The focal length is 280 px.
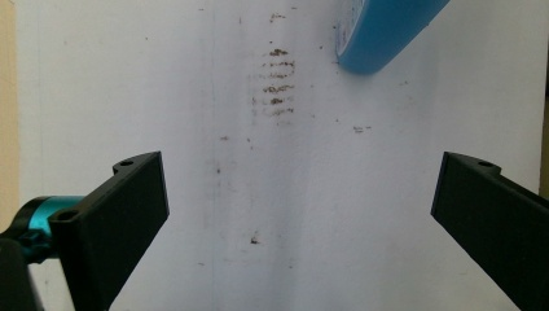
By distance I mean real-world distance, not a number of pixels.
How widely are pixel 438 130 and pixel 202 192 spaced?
0.227 meters

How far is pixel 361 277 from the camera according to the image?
265 mm

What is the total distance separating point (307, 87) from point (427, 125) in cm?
11.5

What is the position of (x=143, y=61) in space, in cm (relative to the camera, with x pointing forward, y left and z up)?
(27.2, 12.8, 9.1)

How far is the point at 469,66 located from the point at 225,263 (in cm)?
29.1

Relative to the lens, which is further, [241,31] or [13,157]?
[13,157]

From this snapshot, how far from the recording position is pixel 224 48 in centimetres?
26.6

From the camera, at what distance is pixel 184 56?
0.269 meters

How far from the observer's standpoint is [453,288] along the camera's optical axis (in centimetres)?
25.9

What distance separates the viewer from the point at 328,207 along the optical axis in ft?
0.867

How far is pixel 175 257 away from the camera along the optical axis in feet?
0.907

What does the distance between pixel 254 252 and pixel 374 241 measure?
0.114 m

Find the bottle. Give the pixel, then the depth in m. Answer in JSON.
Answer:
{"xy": [382, 33], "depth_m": 0.168}

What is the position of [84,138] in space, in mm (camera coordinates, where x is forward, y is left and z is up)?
(279, 190, 17)

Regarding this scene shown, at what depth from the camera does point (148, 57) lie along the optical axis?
10.67 inches

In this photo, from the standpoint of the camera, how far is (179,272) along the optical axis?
27.7 centimetres

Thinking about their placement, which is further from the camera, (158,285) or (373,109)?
(158,285)
